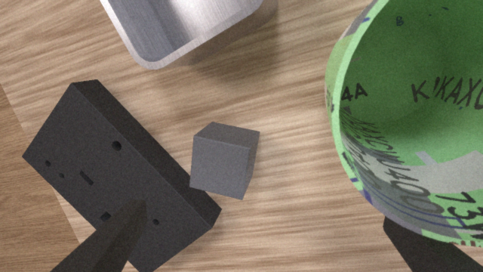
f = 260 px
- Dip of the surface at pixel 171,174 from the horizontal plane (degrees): 90 deg
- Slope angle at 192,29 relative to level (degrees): 0 deg
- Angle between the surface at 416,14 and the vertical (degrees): 6 deg
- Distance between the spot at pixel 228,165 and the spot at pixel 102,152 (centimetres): 9.2 cm
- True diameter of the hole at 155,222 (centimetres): 0.5 cm
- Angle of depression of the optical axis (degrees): 68 deg
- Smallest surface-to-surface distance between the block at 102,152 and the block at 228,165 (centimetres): 1.7 cm
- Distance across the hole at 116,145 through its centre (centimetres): 0.7 cm
